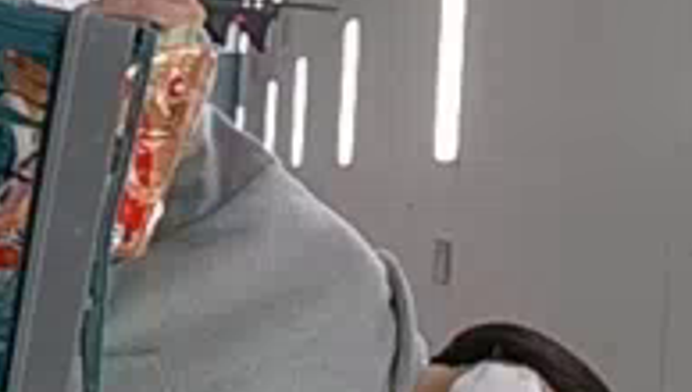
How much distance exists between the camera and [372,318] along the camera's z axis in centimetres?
84.3

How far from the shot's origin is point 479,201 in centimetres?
404.0

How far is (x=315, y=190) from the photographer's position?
7833 mm

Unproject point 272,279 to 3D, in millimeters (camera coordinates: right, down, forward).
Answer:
(-76, 85, 790)

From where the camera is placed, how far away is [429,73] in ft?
15.968

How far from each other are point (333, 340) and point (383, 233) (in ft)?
15.706

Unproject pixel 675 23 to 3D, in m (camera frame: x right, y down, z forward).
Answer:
(1.084, -0.575, 2.626)

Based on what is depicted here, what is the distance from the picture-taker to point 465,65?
432.3 centimetres

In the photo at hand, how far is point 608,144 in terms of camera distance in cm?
295.2

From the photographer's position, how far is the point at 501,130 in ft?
12.625

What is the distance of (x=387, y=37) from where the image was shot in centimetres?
582.4

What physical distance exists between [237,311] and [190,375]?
0.252 ft

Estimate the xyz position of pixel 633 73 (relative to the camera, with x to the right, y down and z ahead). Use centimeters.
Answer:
(101.9, -44.2, 283.6)

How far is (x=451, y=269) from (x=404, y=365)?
11.515ft

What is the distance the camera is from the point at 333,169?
7109 millimetres

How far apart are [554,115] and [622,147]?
0.521 m

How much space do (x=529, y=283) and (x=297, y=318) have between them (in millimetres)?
2813
